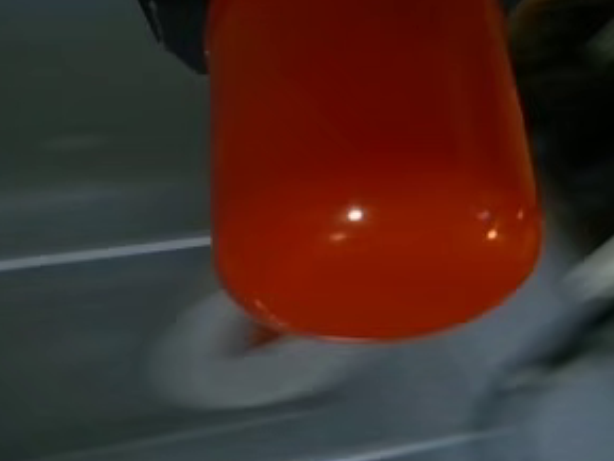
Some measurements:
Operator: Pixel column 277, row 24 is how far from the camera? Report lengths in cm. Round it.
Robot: 6 cm
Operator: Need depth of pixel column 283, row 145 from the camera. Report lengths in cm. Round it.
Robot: 6 cm
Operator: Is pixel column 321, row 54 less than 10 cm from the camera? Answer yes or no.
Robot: Yes
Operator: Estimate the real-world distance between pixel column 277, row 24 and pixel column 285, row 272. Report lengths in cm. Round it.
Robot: 2 cm
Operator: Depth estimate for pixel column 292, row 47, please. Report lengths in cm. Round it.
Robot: 6 cm
